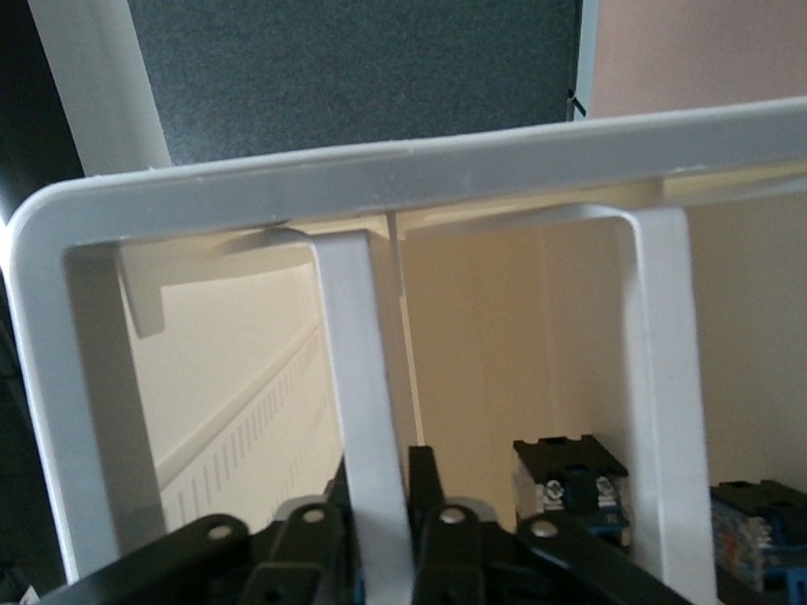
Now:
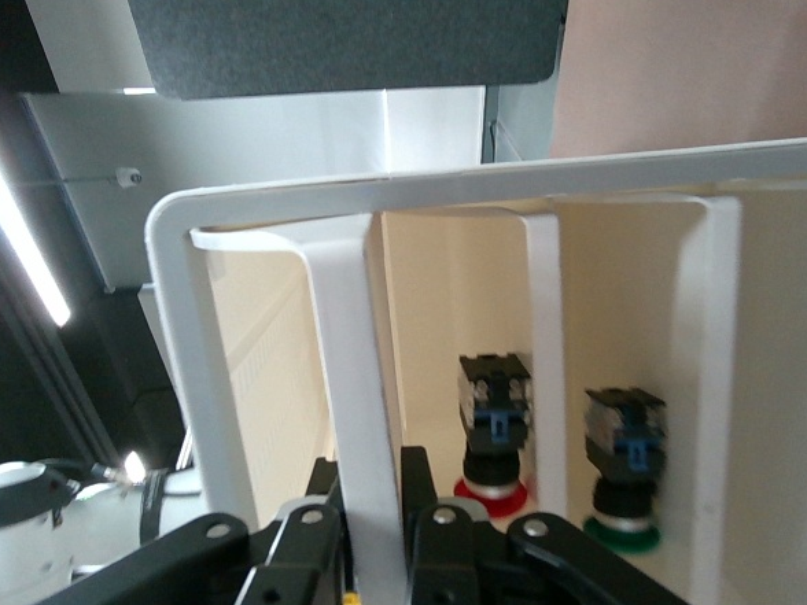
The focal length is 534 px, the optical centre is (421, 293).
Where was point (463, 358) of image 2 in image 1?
[519, 445]
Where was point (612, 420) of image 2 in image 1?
[756, 536]
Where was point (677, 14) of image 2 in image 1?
[740, 15]
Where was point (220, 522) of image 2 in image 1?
on the gripper
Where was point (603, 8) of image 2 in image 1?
[638, 34]
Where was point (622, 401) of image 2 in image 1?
[766, 505]
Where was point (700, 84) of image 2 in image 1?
[784, 87]
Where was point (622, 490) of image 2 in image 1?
out of view
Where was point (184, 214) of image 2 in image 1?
[67, 220]
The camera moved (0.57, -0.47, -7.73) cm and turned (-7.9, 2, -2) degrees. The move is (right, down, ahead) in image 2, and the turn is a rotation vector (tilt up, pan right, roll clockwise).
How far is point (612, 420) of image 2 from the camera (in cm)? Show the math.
In image 1: (756, 536)
Lens distortion: small
Without the rotation = (756, 536) rotated by (7.9, -2, 2) degrees = (708, 458)
Disparity in x = 708 − 612 = 96 px
Pixels from centre = 708 − 421 = 287 px
Depth = (focal length × move right − pixels from centre × move ahead) / disparity = (534 × 0.57 − 287 × (-7.73)) / 96 = (304.38 − (-2218.51)) / 96 = 2522.89 / 96 = 26.3 cm
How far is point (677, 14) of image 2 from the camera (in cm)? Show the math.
In image 1: (740, 15)
Lens distortion: small
Without the rotation = (740, 15) rotated by (7.9, -2, 2) degrees = (752, -67)
Disparity in y = -67 − 14 = -81 px
Pixels from centre = -67 − 293 = -360 px
Depth = (focal length × move down − pixels from centre × move ahead) / disparity = (534 × (-0.47) − (-360) × (-7.73)) / (-81) = (-250.98 − 2782.8) / (-81) = -3033.78 / (-81) = 37.5 cm
